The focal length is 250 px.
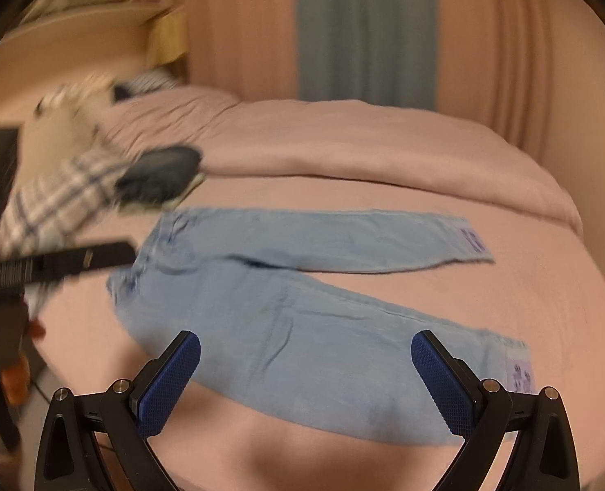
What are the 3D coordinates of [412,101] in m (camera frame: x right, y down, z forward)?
(0.558, -0.749, 1.062)

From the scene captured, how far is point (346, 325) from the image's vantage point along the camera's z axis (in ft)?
0.98

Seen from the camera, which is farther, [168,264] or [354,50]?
[354,50]

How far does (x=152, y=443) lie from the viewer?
0.17 m

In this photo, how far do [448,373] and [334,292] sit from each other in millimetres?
271

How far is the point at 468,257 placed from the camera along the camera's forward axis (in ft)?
1.22

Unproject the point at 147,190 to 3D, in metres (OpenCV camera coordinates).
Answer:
(-0.397, -0.144, 0.552)

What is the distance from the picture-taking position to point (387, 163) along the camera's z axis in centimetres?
57.2

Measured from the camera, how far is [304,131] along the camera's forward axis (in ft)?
2.56

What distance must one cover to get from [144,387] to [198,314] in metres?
0.28

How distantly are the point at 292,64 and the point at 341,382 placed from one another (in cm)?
145.1

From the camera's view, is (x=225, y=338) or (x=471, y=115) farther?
(x=471, y=115)

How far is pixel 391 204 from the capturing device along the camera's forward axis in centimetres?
52.8

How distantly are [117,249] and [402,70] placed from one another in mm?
1372

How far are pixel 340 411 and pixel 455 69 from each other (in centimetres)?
147.6

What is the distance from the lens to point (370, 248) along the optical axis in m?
0.41

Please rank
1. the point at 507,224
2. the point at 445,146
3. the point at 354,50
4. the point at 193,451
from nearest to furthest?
the point at 193,451 → the point at 507,224 → the point at 445,146 → the point at 354,50

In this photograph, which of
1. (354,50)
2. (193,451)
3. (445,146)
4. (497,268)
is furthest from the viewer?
(354,50)

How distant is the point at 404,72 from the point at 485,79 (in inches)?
18.08

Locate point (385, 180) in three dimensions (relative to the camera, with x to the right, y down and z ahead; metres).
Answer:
(0.205, -0.163, 0.592)

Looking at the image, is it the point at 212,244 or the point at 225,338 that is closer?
the point at 225,338

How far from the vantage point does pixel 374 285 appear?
0.35m

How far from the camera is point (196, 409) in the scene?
0.710 feet
